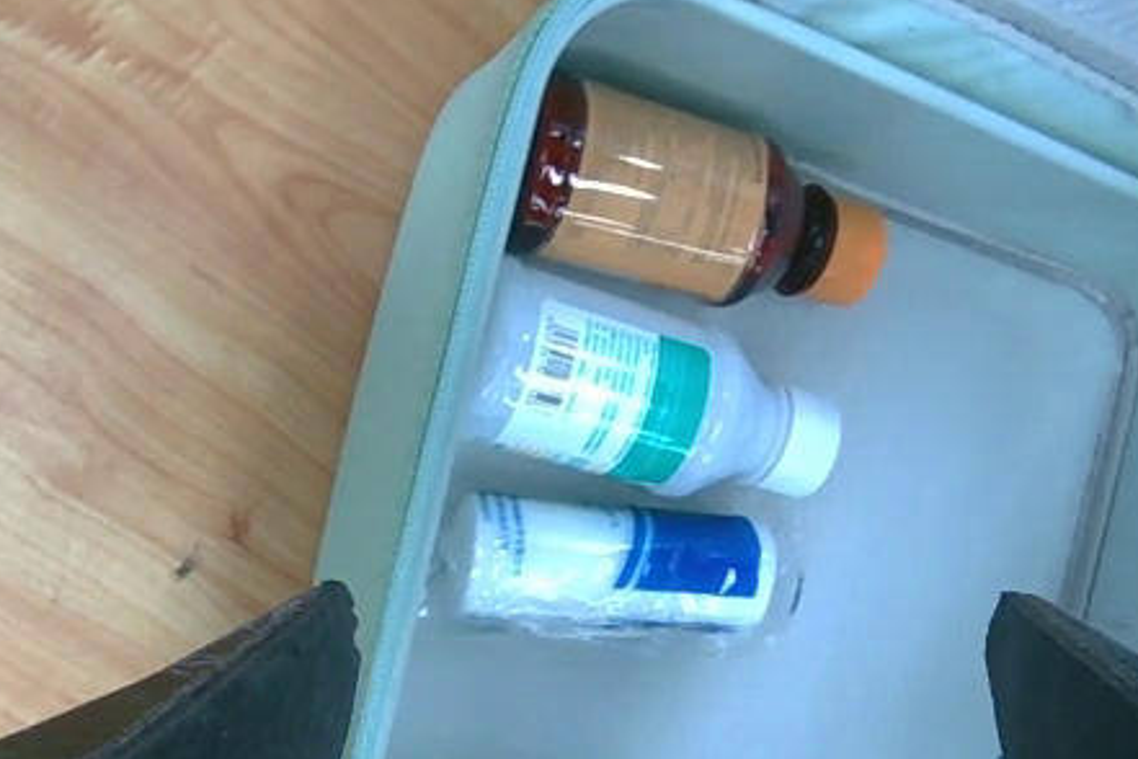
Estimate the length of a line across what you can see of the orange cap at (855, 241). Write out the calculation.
Real size ≈ 2.6 cm
Edge pixels: (835, 304), (867, 205)
Size in the image = √((867 - 835)² + (304 - 205)²) = 104 px
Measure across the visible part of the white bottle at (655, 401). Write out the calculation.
Real size ≈ 4.1 cm
Edge pixels: (629, 482), (683, 321)
Size in the image = √((683 - 629)² + (482 - 321)²) = 170 px
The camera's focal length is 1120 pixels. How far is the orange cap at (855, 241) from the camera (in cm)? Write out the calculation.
Depth = focal length · real size / size in the image = 1120 · 2.6 / 104 = 28.0 cm
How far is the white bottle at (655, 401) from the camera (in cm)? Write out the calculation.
Depth = focal length · real size / size in the image = 1120 · 4.1 / 170 = 27.0 cm
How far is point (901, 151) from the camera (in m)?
0.286
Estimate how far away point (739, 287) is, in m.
0.276
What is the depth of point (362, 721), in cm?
20.7
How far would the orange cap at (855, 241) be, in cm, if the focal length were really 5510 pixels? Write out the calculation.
Depth = focal length · real size / size in the image = 5510 · 2.6 / 104 = 137.8 cm
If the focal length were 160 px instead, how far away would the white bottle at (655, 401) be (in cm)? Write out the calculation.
Depth = focal length · real size / size in the image = 160 · 4.1 / 170 = 3.9 cm
